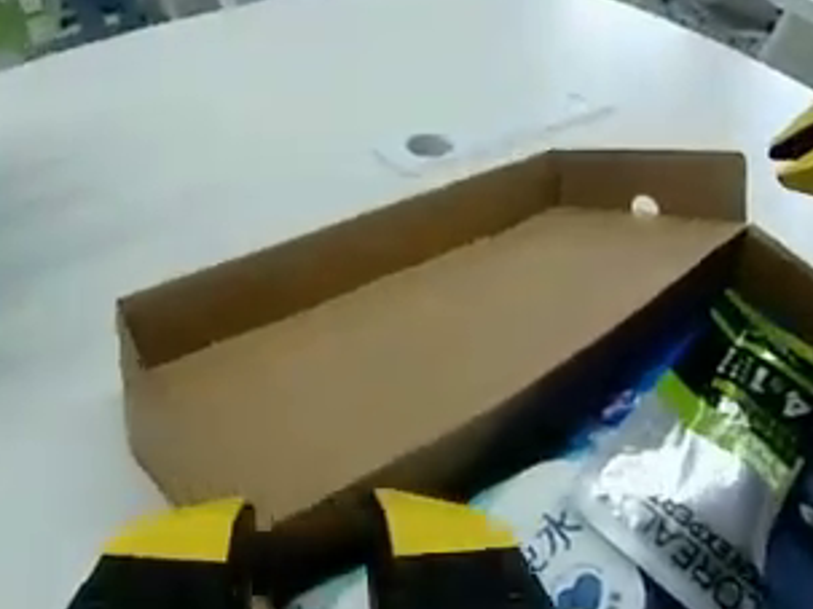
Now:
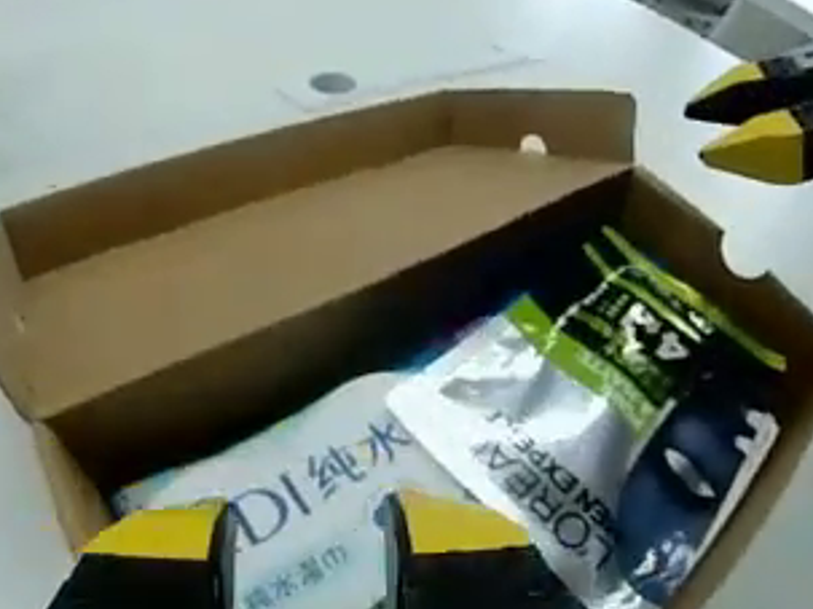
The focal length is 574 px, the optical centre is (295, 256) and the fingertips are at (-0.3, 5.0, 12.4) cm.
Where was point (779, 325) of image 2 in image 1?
out of view
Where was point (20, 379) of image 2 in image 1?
[181, 489]
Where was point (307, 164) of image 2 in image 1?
[425, 238]
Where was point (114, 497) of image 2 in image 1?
[287, 606]
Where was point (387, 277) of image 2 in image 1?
[549, 367]
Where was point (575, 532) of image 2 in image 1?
[731, 595]
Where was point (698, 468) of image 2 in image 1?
out of view
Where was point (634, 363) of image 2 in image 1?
[766, 425]
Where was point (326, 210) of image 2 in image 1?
[449, 286]
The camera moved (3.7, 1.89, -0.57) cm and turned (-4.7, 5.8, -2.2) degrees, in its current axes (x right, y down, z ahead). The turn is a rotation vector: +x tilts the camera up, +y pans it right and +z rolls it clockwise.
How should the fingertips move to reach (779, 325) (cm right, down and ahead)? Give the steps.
In image 1: out of view, so can't triangulate
Depth by eye ~ 19.3 cm
Right of the camera ~ 22.5 cm
Down from the camera ~ 3.3 cm
From the fingertips = (right, down, depth) - fingertips = (22.5, 3.3, 19.3) - (-0.3, 5.0, 12.4) = (22.8, -1.7, 6.9) cm
Would the fingertips close on that exact spot? no
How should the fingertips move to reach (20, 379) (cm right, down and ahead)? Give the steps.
In image 1: (181, 489)
Lens distortion: too large to triangulate
Depth by eye ~ 16.6 cm
Right of the camera ~ -8.8 cm
Down from the camera ~ 4.0 cm
From the fingertips = (right, down, depth) - fingertips = (-8.8, 4.0, 16.6) - (-0.3, 5.0, 12.4) = (-8.5, -1.0, 4.2) cm
Would the fingertips close on that exact spot? no
